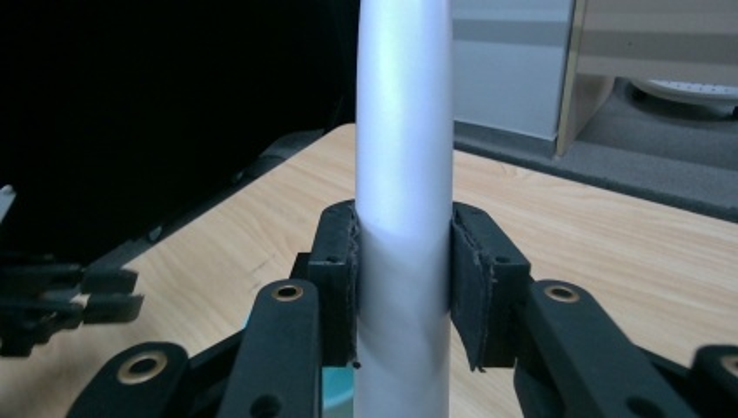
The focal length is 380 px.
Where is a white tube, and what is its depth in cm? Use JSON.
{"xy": [402, 103], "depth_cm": 8.7}
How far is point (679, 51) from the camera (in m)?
1.029
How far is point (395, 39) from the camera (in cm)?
8.6
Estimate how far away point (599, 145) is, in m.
1.412
